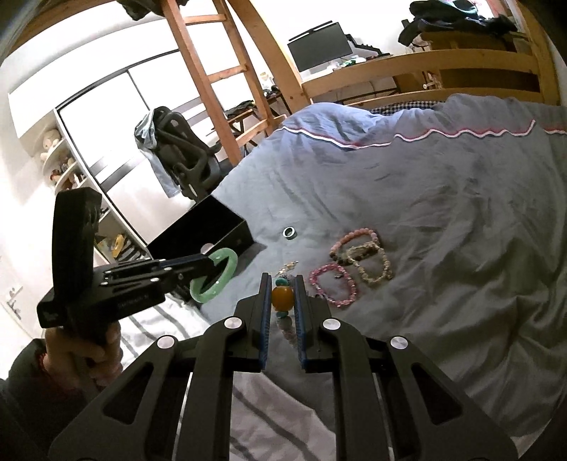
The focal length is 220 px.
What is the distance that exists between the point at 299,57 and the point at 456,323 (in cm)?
210.6

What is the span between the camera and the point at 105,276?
161mm

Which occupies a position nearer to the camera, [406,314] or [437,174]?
[406,314]

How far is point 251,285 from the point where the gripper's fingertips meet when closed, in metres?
0.208

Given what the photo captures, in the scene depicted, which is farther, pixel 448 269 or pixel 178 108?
pixel 178 108

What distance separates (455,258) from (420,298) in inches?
2.33

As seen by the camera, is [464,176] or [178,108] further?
[178,108]

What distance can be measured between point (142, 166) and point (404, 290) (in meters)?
2.318

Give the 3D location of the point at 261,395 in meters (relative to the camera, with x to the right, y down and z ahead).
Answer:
(-0.023, 0.172, 0.180)

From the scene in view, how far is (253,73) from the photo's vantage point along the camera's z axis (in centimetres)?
74.8

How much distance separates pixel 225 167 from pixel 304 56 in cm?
121.9

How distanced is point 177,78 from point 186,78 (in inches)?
5.31

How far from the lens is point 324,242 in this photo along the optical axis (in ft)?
1.077

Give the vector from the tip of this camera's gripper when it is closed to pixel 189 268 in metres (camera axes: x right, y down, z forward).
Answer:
(-0.089, -0.001, 0.062)

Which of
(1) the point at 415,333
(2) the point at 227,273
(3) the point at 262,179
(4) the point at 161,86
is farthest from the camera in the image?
(4) the point at 161,86

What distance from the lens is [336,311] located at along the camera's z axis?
0.757ft

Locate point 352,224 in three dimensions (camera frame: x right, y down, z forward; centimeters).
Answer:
(10.3, -0.8, 31.8)

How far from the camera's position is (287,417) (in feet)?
0.507

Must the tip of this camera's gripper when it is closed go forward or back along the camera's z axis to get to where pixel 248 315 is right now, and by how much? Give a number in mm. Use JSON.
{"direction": "back", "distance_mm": 46}

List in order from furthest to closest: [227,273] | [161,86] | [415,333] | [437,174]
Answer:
[161,86]
[437,174]
[227,273]
[415,333]

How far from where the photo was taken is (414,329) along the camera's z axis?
0.548 feet

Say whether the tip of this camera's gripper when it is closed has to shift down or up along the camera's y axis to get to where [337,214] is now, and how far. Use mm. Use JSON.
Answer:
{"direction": "up", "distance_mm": 61}

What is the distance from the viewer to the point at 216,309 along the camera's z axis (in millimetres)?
311

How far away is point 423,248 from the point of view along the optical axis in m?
0.224

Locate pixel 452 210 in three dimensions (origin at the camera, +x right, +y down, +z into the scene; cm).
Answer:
(21.9, -2.6, 22.3)

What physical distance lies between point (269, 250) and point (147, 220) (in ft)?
6.602

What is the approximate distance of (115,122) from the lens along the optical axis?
150.1 centimetres
